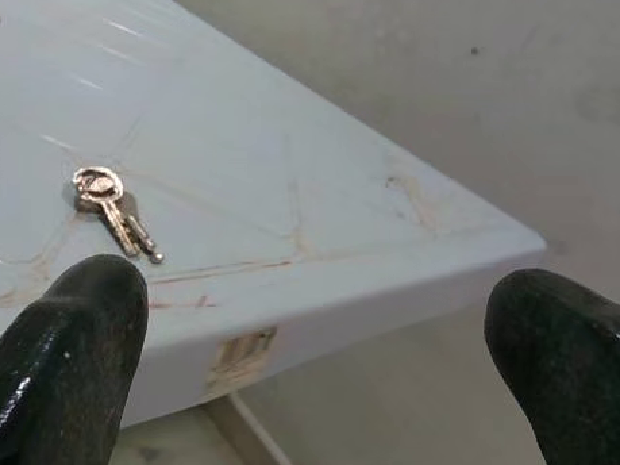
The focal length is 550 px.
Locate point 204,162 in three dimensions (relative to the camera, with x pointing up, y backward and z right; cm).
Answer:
(4.3, -34.3, -6.6)

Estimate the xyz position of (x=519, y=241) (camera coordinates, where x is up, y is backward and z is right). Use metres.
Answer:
(-0.008, -0.490, 0.184)

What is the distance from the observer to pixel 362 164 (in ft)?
1.62

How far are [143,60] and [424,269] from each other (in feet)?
1.07

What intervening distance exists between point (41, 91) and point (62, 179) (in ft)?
0.39

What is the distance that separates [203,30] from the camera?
2.471ft

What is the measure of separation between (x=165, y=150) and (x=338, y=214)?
0.386ft

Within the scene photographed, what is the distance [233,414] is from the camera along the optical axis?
1.02 metres

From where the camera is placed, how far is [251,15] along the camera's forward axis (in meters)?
0.93

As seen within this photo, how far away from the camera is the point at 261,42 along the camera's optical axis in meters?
0.92

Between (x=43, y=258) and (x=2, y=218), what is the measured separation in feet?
0.10

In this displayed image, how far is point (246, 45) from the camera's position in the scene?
3.081 feet

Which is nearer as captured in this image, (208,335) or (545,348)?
(545,348)

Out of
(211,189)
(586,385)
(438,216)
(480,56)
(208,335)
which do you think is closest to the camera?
(586,385)

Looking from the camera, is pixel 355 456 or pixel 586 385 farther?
pixel 355 456

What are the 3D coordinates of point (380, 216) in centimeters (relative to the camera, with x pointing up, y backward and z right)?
(1.1, -39.5, 5.0)

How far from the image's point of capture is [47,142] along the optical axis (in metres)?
0.28

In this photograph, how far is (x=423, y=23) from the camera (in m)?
0.78

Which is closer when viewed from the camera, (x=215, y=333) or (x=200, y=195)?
(x=215, y=333)

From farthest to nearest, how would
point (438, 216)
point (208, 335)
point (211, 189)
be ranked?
point (438, 216) → point (211, 189) → point (208, 335)

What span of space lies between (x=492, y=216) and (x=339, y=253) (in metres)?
0.26

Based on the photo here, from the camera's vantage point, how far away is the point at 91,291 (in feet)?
0.27
